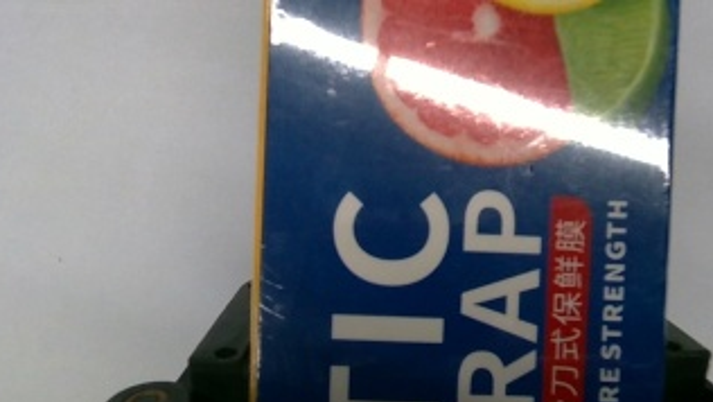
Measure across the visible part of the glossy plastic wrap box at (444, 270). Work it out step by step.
Real span ≈ 4.7 cm
Endpoints: (256, 265), (667, 276)
Apparent span = √((667 - 256)² + (276 - 265)²) = 411 px
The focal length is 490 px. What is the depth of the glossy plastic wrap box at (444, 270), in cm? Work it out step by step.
Distance from the camera = focal length × real span / apparent span = 490 × 4.7 / 411 = 5.6 cm
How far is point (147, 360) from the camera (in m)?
0.114
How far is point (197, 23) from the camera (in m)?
0.113
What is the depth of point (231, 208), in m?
0.114
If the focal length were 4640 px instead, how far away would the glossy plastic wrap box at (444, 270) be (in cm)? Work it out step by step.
Distance from the camera = focal length × real span / apparent span = 4640 × 4.7 / 411 = 53.1 cm
